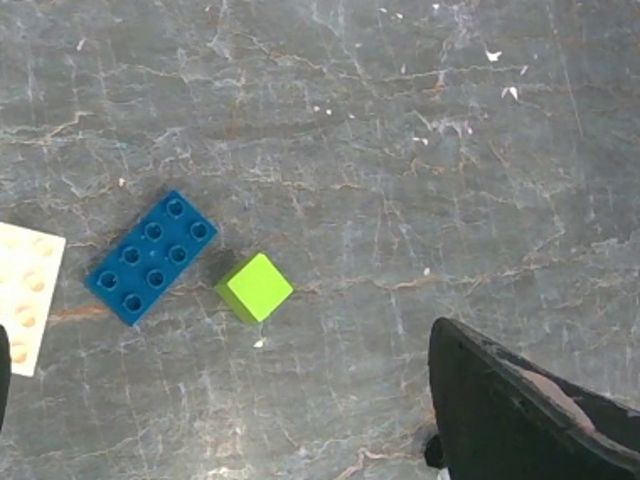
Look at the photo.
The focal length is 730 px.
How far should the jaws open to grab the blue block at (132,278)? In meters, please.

0.032 m

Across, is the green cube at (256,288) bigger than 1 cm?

yes

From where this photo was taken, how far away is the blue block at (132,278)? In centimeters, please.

34.7 cm

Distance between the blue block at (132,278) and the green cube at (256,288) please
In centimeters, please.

6.0 cm

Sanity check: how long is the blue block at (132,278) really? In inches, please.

2.4 in

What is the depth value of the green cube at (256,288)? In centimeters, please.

34.9 cm

